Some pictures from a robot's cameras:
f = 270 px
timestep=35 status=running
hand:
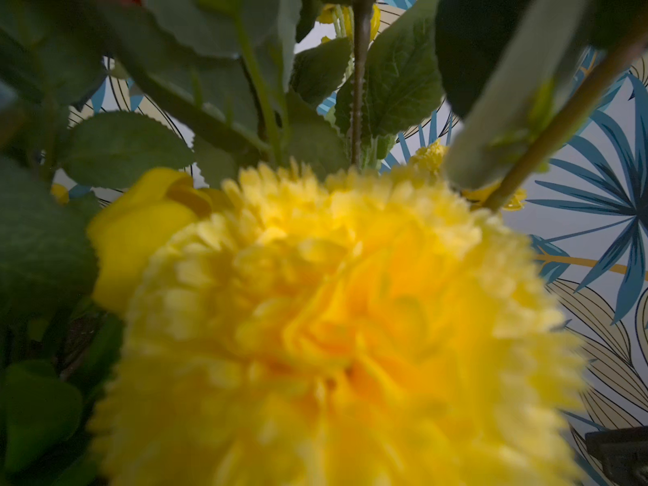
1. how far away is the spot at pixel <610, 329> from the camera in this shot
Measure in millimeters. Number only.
524
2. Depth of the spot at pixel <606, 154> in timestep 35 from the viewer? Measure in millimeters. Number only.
569
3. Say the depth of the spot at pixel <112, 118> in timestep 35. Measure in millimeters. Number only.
109
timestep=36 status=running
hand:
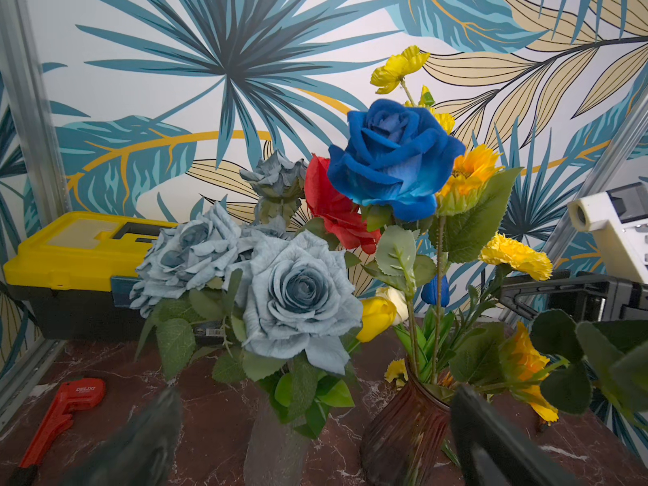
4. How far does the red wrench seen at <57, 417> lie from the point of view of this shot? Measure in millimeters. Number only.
369
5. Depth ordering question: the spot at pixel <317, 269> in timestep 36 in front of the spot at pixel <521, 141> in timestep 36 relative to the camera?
yes
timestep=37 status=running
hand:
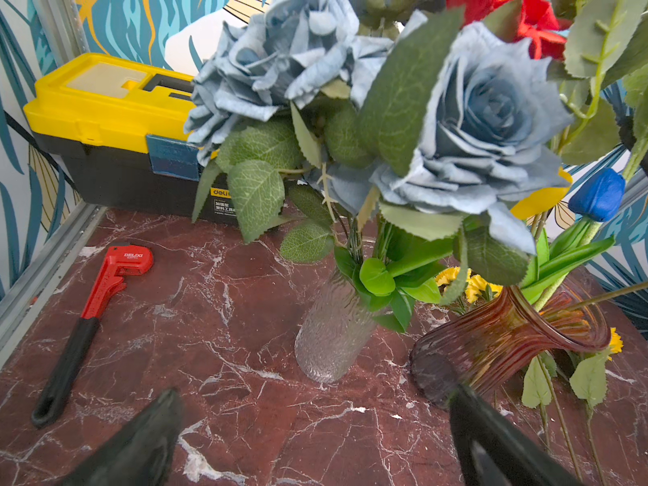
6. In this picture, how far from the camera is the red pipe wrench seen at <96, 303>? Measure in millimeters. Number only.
343
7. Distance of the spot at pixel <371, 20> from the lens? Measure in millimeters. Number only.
218
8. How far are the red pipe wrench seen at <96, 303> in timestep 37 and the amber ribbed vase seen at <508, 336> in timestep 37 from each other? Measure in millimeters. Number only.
492
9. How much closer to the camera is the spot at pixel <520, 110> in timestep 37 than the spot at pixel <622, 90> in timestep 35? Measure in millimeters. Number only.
456
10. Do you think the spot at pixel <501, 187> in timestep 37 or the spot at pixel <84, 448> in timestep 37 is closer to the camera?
spot at pixel <501, 187> in timestep 37
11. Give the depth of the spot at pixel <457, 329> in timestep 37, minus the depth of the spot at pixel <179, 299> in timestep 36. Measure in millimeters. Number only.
141
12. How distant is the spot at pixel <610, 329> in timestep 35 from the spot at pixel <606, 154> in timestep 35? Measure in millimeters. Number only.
323
